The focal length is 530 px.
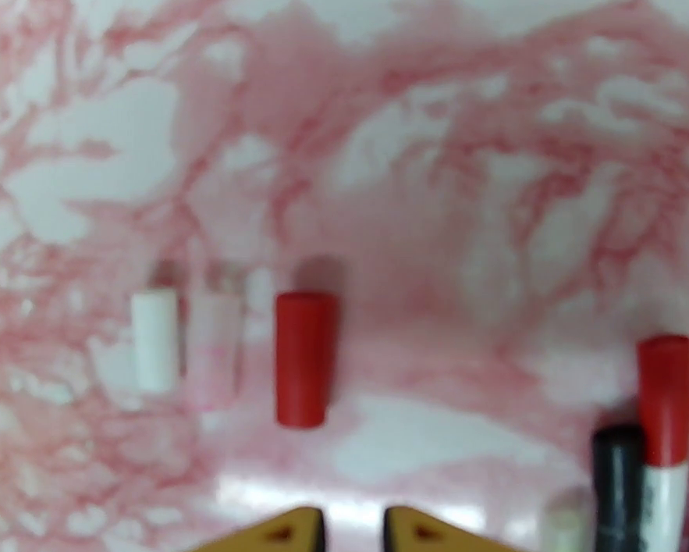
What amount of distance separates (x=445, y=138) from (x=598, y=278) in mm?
59

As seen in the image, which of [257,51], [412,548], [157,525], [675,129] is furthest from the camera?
[157,525]

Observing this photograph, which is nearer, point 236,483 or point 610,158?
point 610,158

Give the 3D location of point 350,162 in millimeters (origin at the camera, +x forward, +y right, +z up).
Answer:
(149, 2, 33)

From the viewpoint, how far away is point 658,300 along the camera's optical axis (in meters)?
0.133

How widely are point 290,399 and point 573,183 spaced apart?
101 mm

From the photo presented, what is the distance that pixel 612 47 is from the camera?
0.130 meters

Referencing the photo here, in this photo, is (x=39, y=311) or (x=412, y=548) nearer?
(x=412, y=548)

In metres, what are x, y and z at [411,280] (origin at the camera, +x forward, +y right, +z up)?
(0.148, 0.019, -0.001)

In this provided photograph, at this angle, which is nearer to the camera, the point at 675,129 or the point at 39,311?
the point at 675,129

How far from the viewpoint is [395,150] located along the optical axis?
146 mm

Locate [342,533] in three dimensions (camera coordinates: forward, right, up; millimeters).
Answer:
(159, -1, -86)

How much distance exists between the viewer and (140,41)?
0.530ft

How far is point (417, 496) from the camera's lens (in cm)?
15.3

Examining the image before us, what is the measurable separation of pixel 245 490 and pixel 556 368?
0.109m

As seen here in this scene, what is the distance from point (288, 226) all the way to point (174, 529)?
4.87 inches

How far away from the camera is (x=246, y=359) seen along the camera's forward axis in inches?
6.33

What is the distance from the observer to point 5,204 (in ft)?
0.592

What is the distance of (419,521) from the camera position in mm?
80

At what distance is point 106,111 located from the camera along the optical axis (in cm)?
16.6

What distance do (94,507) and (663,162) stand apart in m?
0.244

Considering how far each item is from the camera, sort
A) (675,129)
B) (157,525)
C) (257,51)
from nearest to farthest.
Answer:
(675,129) < (257,51) < (157,525)

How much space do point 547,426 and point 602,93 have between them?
0.329 feet
